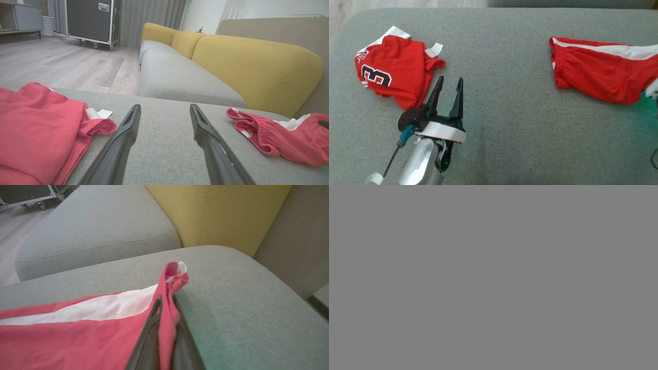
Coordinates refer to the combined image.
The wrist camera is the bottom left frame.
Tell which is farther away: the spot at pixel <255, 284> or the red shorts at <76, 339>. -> The spot at pixel <255, 284>
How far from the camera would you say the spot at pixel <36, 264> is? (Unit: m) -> Approximately 0.365 m
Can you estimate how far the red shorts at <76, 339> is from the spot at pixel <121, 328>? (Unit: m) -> Approximately 0.052 m
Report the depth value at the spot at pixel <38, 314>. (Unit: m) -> Approximately 0.171 m
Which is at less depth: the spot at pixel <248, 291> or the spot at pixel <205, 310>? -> The spot at pixel <205, 310>
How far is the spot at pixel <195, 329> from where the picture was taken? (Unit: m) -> Approximately 0.158 m
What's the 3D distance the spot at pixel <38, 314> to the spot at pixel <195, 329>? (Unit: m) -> Approximately 0.215 m
